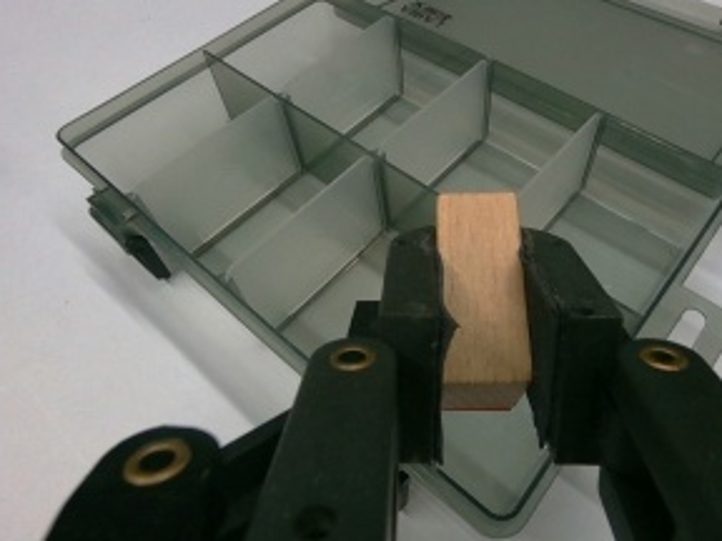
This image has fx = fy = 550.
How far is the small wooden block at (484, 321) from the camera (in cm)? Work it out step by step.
True span ~ 3.6 cm
Endpoints: (480, 192), (487, 410)
Span in pixels = sqrt((487 - 480)**2 + (410 - 192)**2) = 218 px
Depth = focal length * true span / span in pixels = 550 * 3.6 / 218 = 9.1 cm
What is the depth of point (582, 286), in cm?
7.8
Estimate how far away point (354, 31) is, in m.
0.247
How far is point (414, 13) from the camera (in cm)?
28.1
